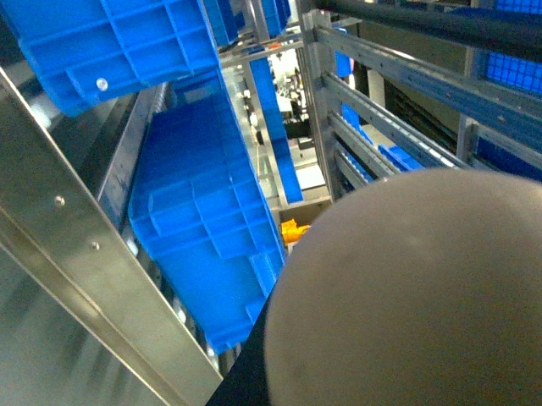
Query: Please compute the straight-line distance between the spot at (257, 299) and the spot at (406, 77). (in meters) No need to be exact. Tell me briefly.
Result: It's about 0.48m.
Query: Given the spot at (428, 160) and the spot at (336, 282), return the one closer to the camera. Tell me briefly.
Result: It looks like the spot at (336, 282) is nearer.
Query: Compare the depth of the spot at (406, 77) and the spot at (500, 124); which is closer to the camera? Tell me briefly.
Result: It's the spot at (500, 124).
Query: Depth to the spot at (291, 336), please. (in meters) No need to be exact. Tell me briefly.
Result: The camera is 0.07m from the spot at (291, 336).
